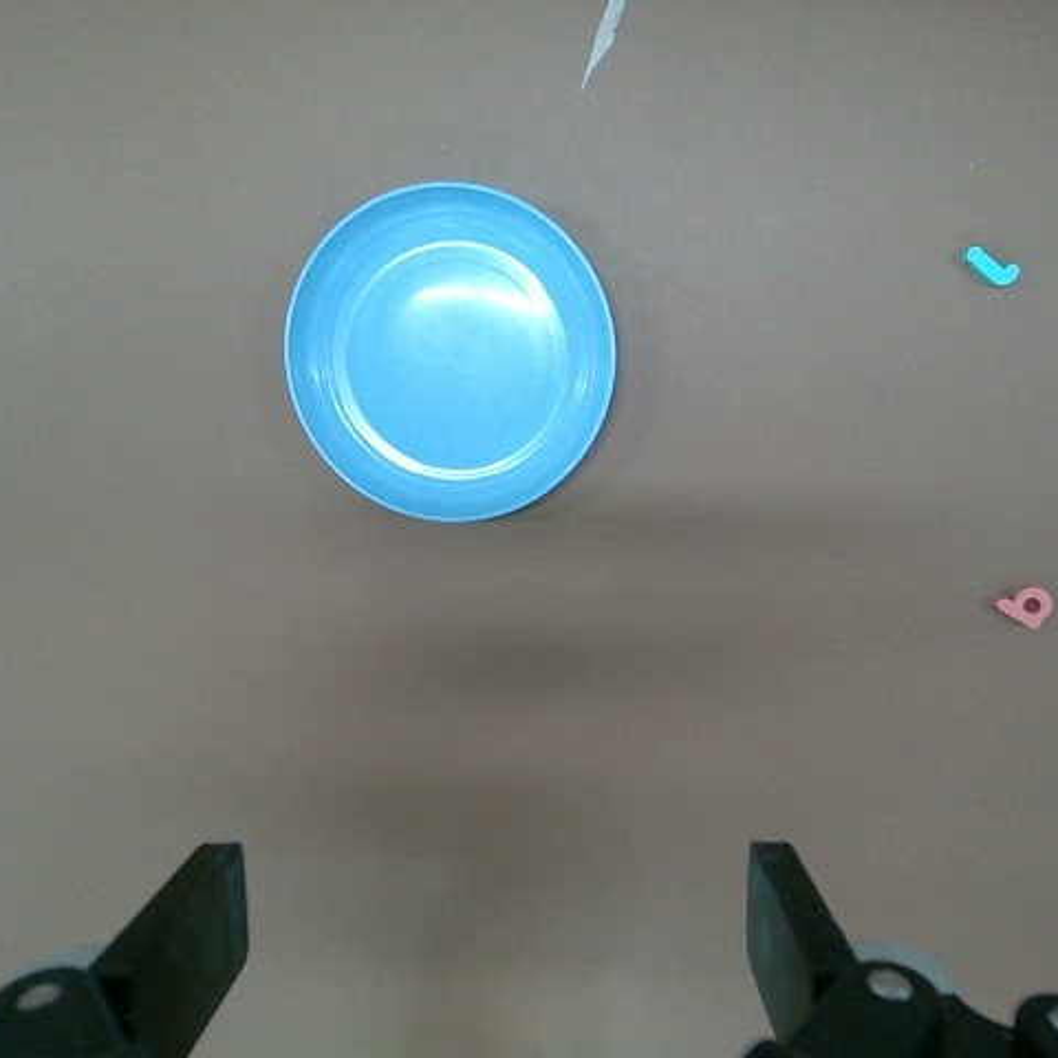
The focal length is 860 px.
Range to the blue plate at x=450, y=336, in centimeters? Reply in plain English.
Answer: Measured from the camera, the blue plate at x=450, y=336 is 52.2 cm away.
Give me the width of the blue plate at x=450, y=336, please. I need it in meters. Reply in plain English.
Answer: To fit around the blue plate at x=450, y=336, the fingers should spread 0.196 m.
